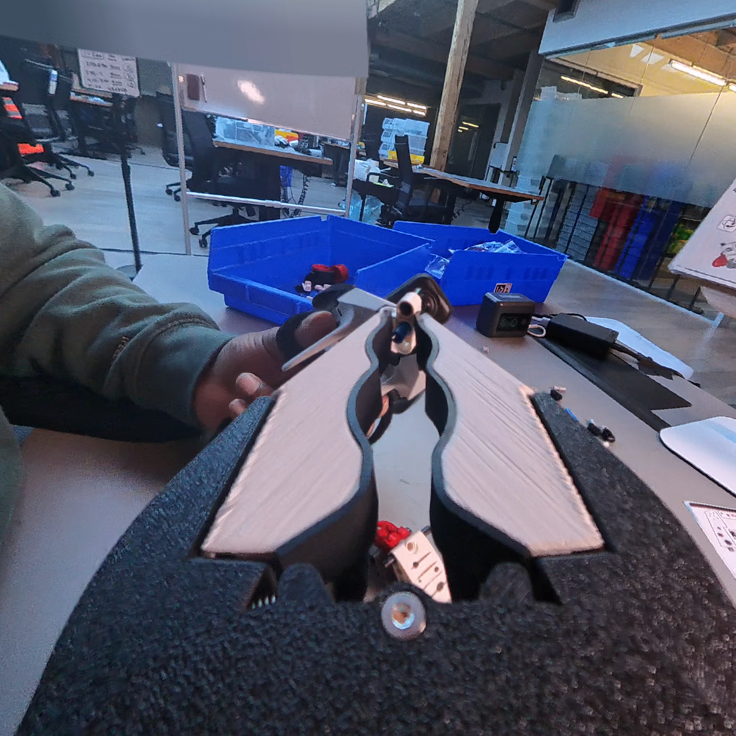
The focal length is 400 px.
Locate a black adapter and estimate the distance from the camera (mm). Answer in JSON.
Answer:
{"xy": [580, 334], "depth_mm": 594}

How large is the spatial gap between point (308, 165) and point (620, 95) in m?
4.05

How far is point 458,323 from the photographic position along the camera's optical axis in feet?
2.07

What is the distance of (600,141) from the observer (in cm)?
442.1

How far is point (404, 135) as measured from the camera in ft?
11.01

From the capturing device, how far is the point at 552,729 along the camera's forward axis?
42mm

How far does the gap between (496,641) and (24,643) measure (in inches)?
9.98

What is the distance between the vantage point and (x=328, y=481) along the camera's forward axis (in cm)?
7.6

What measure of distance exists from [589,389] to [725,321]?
4055mm

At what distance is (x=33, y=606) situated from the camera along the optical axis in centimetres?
22.3

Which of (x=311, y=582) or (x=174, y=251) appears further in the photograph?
(x=174, y=251)

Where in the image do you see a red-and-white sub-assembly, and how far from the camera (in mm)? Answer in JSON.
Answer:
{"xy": [410, 553], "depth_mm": 233}

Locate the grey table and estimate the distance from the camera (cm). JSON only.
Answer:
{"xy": [83, 500], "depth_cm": 28.1}

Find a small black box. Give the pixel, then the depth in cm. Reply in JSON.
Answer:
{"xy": [504, 313], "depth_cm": 57.7}

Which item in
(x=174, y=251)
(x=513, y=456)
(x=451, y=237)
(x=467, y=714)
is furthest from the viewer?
(x=174, y=251)

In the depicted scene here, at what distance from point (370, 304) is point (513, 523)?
13.1 cm

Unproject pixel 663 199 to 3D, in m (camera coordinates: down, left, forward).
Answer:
(-1.757, -3.088, 3.826)

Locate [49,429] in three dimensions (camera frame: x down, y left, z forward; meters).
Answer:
(0.045, 0.235, 0.333)

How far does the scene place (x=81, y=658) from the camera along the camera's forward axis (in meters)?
0.06

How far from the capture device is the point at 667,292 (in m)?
3.88

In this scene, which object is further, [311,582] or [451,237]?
[451,237]
